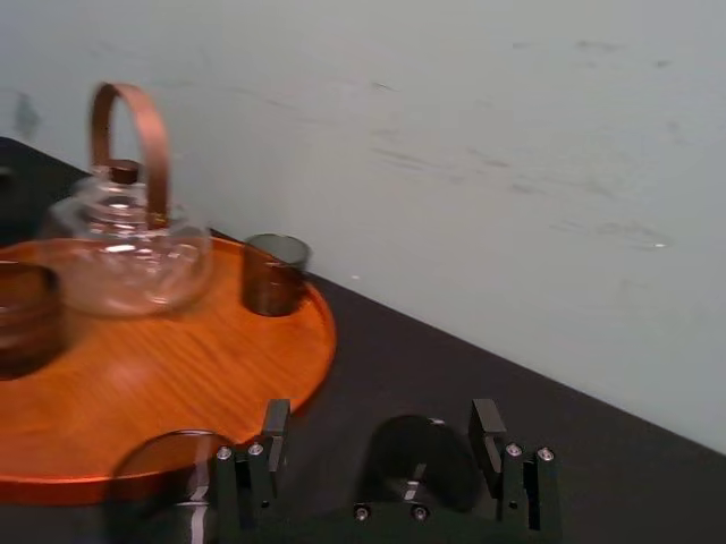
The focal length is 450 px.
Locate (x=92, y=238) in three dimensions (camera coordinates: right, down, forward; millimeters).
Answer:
(-224, -33, 364)

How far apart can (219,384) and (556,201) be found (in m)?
0.326

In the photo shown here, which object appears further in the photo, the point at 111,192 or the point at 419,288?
the point at 419,288

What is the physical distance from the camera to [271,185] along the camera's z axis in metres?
0.541

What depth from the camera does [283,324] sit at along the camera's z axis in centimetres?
42.9

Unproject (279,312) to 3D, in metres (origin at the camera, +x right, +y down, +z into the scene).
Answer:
(-0.084, 0.033, 0.437)

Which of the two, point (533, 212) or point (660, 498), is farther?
point (533, 212)

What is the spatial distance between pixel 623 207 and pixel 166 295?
39.8 centimetres

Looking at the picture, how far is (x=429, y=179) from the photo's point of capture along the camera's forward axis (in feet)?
1.467

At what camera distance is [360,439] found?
0.326 meters

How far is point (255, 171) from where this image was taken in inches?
21.50

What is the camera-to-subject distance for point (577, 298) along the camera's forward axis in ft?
1.362

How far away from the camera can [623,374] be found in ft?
1.367

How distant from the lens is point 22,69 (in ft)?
2.294

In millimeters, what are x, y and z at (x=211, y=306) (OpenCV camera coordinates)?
(-150, 27, 434)

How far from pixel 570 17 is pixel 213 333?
0.395 metres

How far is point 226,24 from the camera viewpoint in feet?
1.638

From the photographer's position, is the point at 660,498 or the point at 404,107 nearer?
the point at 660,498

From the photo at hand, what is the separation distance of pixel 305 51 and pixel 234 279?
9.95 inches

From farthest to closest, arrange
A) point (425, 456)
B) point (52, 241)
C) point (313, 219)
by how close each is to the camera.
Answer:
1. point (313, 219)
2. point (52, 241)
3. point (425, 456)

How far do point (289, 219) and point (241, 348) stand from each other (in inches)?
8.14

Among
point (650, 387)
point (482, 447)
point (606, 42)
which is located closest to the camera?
point (482, 447)

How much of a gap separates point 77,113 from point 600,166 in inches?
28.24
